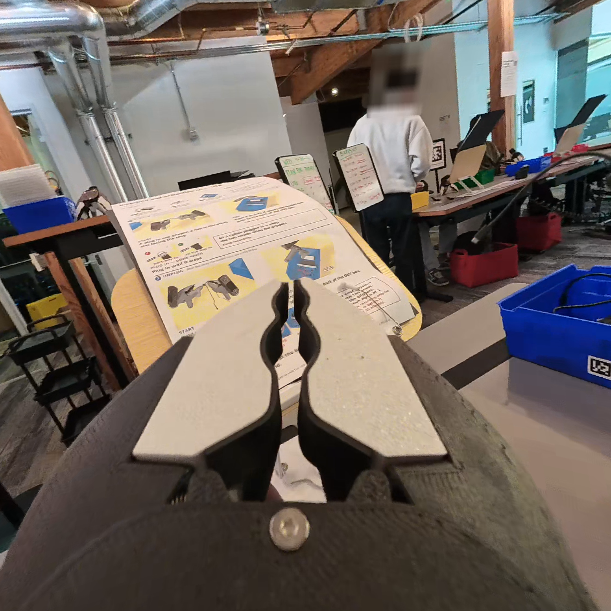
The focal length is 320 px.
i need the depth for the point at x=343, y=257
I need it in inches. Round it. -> 18 inches.
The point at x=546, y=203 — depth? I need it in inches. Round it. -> 125 inches.
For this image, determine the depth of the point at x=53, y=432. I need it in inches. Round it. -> 82 inches.
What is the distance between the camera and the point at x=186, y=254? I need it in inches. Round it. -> 15 inches.
